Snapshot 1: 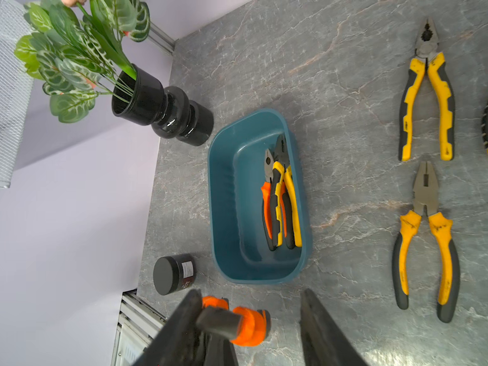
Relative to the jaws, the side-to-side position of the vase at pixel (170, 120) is 16 cm left.
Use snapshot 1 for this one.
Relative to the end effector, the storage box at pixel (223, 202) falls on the left.
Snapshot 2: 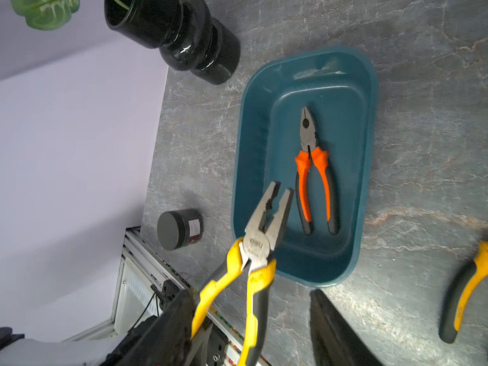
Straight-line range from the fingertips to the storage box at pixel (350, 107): 26 cm.
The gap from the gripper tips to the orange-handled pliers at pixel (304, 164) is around 22 cm.
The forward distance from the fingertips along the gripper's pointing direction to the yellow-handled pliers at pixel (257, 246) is 6 cm.
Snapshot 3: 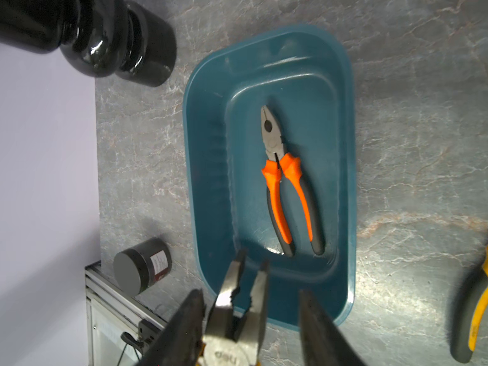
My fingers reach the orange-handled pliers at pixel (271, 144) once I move 2 cm right, 2 cm up and 16 cm forward.
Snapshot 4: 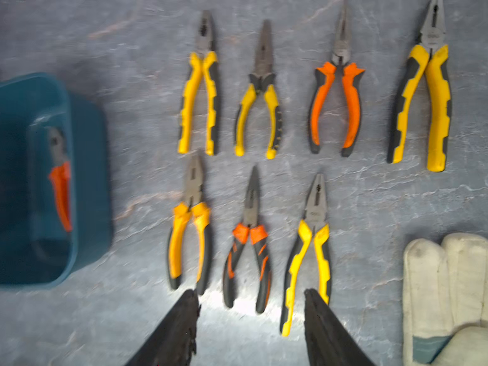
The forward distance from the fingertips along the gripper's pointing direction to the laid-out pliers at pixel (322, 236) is 12 cm.
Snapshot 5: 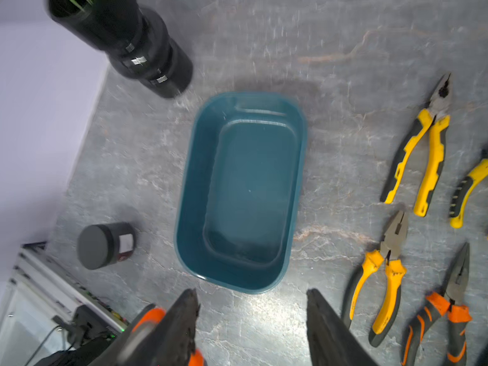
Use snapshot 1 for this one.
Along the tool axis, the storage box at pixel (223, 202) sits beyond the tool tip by 27 cm.
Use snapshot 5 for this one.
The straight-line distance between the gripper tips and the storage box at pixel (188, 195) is 24 cm.
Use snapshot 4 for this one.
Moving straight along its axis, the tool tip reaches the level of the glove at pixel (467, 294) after 8 cm.
